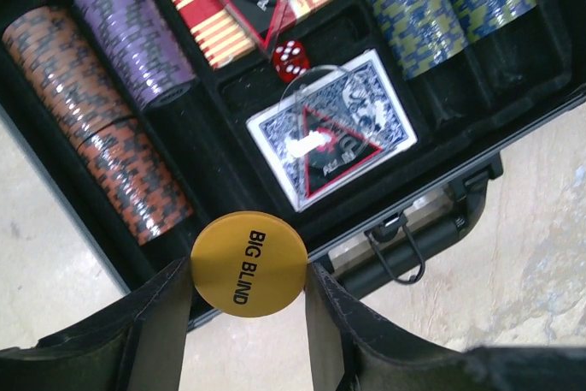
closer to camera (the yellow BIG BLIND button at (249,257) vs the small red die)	The yellow BIG BLIND button
